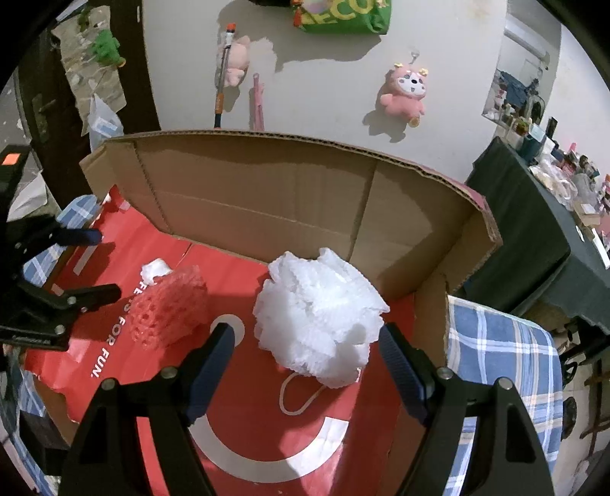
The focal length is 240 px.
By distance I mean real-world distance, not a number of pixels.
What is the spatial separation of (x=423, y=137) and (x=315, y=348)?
102.6 cm

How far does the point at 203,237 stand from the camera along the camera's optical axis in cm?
23.9

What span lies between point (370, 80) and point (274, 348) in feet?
3.268

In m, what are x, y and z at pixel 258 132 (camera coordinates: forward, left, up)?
(0.121, 0.028, 0.079)

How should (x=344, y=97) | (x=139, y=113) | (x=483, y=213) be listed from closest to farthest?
(x=483, y=213) < (x=344, y=97) < (x=139, y=113)

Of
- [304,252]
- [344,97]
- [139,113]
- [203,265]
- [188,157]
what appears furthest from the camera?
[139,113]

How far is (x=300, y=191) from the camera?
0.500 feet

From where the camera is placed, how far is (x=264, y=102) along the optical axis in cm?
89.6

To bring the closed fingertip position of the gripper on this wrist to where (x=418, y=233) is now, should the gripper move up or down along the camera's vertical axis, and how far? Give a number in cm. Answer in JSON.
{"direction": "up", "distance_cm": 5.8}

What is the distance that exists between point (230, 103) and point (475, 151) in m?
1.171

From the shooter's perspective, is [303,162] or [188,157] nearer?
[303,162]

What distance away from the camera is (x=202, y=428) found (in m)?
0.141

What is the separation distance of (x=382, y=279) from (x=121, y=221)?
0.992 ft

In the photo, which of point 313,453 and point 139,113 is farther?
point 139,113

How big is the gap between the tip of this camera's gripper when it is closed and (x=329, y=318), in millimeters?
18

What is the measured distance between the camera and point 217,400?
6.20 inches

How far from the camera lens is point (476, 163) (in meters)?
0.774

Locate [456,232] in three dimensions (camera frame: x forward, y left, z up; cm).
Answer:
(12.8, -9.8, 2.1)

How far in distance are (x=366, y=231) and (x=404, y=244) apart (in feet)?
0.097

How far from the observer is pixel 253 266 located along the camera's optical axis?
0.767 ft

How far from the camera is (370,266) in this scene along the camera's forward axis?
0.185 meters

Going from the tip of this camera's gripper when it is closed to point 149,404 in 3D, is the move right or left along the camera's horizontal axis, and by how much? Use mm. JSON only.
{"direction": "left", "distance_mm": 50}

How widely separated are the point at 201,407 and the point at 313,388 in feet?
0.407

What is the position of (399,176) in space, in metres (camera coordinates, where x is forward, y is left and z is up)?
(0.119, -0.053, 0.050)

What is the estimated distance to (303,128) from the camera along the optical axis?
0.964 m

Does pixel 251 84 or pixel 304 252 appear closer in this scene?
pixel 304 252

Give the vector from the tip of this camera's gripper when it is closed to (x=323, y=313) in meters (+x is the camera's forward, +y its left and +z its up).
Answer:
(0.010, -0.010, 0.007)
